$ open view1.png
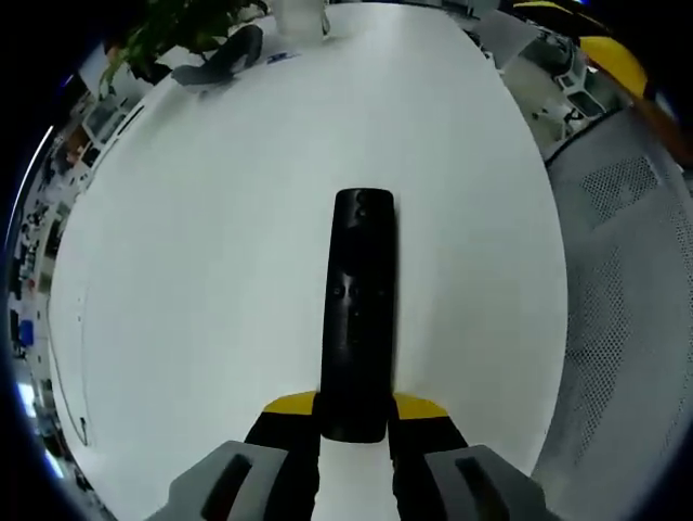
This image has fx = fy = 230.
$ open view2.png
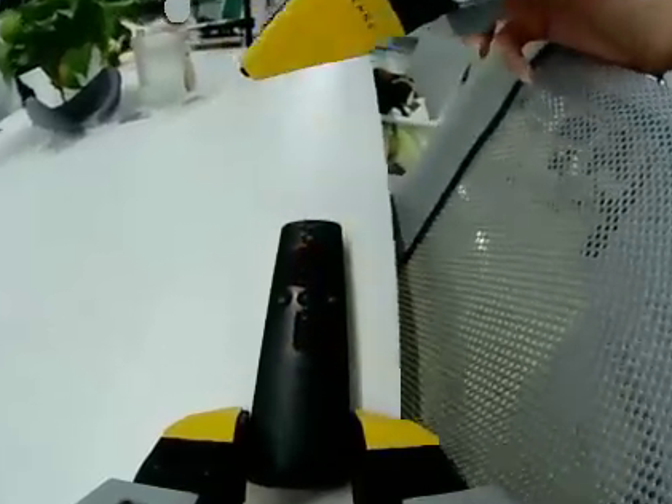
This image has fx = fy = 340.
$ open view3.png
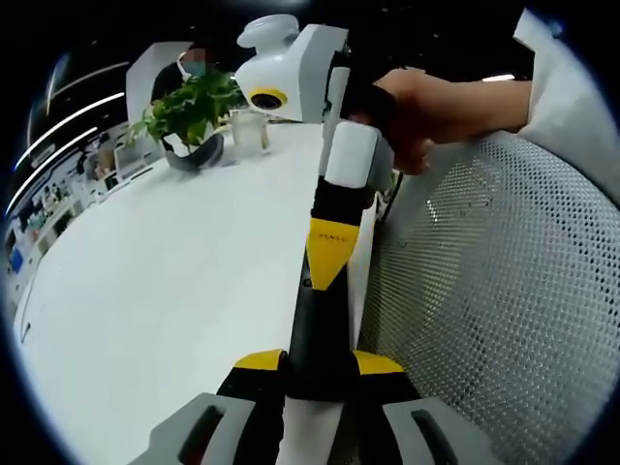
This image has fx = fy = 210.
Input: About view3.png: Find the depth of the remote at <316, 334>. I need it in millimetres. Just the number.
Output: 110
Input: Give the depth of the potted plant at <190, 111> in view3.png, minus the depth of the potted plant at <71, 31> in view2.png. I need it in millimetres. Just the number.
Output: 61
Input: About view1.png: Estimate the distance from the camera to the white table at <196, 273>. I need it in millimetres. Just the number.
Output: 151
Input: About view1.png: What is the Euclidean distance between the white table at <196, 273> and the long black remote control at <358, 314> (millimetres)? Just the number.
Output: 137
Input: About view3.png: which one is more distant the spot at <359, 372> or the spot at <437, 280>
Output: spot at <437, 280>
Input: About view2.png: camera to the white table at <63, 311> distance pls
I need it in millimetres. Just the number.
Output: 152
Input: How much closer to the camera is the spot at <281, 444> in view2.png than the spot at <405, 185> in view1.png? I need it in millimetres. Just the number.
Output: 63
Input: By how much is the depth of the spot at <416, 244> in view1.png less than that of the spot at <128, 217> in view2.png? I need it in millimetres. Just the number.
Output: 79
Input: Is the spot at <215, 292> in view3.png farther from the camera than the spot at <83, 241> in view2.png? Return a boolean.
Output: false
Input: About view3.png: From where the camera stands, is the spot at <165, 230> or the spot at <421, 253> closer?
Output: spot at <421, 253>
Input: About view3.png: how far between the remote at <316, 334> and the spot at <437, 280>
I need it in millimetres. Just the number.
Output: 89
